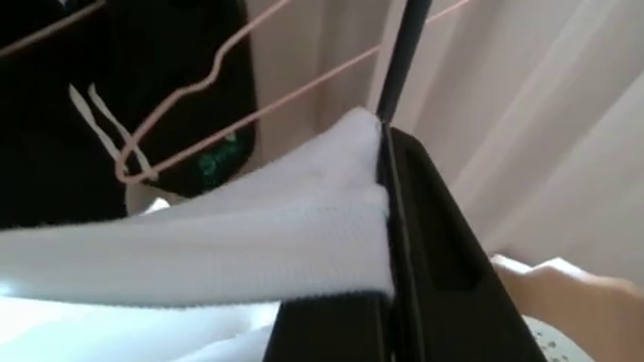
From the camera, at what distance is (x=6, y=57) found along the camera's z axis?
446mm

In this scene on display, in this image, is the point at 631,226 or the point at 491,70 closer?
the point at 491,70

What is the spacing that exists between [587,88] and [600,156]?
21.1cm

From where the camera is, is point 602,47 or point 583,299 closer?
point 602,47

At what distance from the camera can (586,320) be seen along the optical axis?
1.43 meters

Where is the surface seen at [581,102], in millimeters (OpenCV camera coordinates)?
(432, -130, 770)

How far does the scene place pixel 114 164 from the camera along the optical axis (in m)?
0.58

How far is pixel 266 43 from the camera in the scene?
78.0 centimetres

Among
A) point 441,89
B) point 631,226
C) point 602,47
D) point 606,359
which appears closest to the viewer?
point 602,47

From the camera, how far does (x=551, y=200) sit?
1.06 meters

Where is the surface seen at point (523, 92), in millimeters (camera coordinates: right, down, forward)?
(332, -146, 768)

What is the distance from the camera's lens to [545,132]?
854 mm

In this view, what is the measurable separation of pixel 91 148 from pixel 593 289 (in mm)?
1516

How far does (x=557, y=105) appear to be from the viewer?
790 mm

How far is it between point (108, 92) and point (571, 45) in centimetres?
62.3

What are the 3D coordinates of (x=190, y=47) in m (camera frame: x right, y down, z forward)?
(-0.170, -0.174, 0.618)

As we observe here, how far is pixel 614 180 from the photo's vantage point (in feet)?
3.12

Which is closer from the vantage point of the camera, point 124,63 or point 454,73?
point 124,63

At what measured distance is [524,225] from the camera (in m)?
1.19

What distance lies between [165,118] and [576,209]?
915 millimetres

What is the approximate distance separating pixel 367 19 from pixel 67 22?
0.39 m

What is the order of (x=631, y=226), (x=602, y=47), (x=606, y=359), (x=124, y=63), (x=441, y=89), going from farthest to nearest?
(x=606, y=359) > (x=631, y=226) > (x=441, y=89) > (x=602, y=47) > (x=124, y=63)

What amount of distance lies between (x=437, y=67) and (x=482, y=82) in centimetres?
7.8
